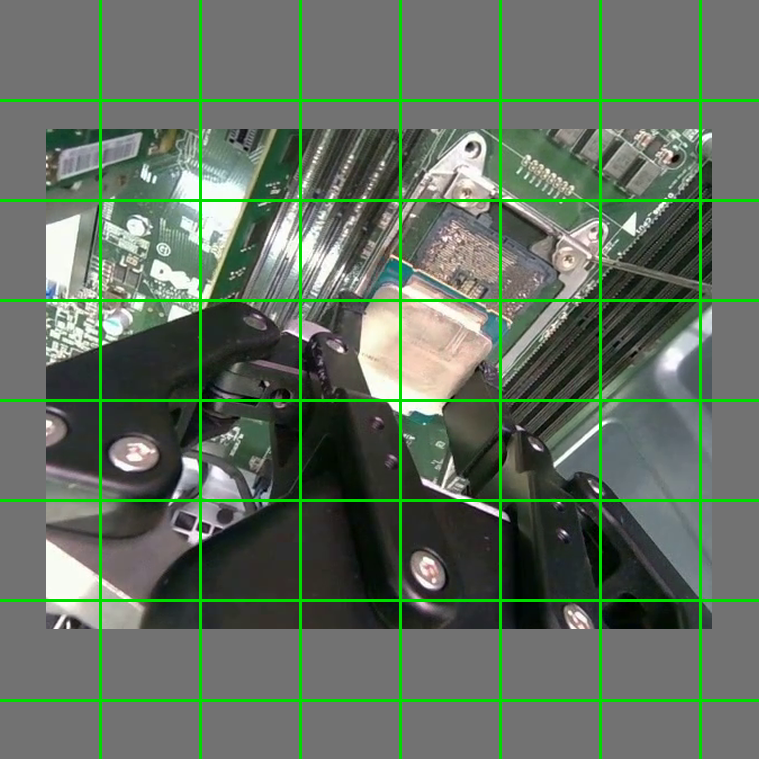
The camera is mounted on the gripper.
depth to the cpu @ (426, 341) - 142 mm
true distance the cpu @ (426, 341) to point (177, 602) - 105 mm
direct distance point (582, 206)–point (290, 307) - 117 mm
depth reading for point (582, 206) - 158 mm
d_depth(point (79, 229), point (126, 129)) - 47 mm
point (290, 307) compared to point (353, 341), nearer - point (353, 341)
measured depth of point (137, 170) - 155 mm
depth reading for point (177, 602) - 51 mm
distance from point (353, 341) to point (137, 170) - 104 mm
